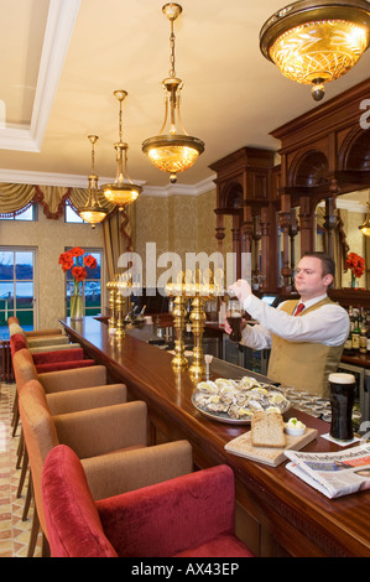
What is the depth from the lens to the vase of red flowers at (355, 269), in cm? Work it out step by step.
Opposite edges: (354, 252), (354, 288)
Real size parallel to the image plane ≈ 34.5 cm
Size in pixels = 288 − 252 = 36 px
Focal length ≈ 430 px
Depth = focal length × real size ÷ size in pixels = 430 × 34.5 ÷ 36 = 412.1 cm
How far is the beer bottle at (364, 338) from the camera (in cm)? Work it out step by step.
Opposite edges: (363, 326), (363, 353)
Real size parallel to the image plane ≈ 23.6 cm
Size in pixels = 353 − 326 = 27 px
Depth = focal length × real size ÷ size in pixels = 430 × 23.6 ÷ 27 = 375.9 cm
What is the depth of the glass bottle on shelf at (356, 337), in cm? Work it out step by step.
Opposite edges: (356, 319), (355, 351)
Real size parallel to the image plane ≈ 28.0 cm
Size in pixels = √((356 − 355)² + (351 − 319)²) = 32 px
Depth = focal length × real size ÷ size in pixels = 430 × 28.0 ÷ 32 = 376.2 cm
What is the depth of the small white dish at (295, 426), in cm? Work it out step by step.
Opposite edges: (284, 426), (306, 426)
Real size parallel to the image plane ≈ 6.8 cm
Size in pixels = 306 − 284 = 22 px
Depth = focal length × real size ÷ size in pixels = 430 × 6.8 ÷ 22 = 132.9 cm
